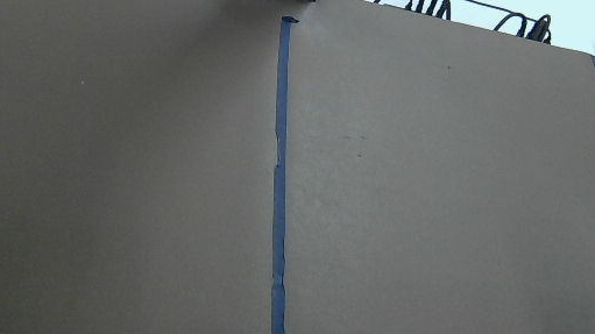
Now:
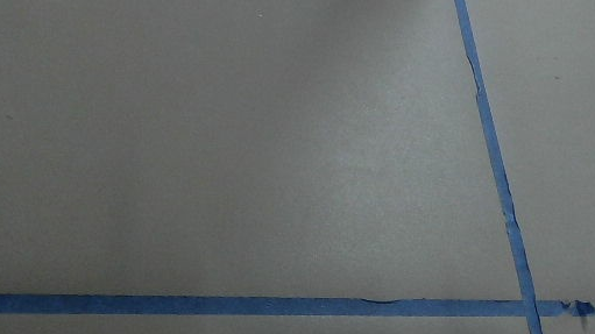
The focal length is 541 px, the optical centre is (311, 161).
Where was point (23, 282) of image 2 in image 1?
out of view
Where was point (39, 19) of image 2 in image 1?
out of view
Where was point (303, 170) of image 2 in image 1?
[84, 224]
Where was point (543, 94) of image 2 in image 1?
[341, 170]
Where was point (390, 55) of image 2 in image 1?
[200, 126]
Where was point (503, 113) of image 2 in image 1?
[297, 185]
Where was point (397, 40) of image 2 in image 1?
[211, 112]
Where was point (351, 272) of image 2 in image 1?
[105, 321]
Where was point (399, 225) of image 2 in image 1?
[166, 280]
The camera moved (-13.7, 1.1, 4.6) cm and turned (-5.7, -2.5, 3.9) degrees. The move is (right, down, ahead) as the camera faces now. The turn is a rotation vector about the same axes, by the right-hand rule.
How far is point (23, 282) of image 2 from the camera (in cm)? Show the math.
Same point in image 1: out of view, so can't triangulate
Depth ≈ 28.3 cm
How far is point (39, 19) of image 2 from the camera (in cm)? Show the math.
Same point in image 1: out of view, so can't triangulate
Depth ≈ 35.8 cm
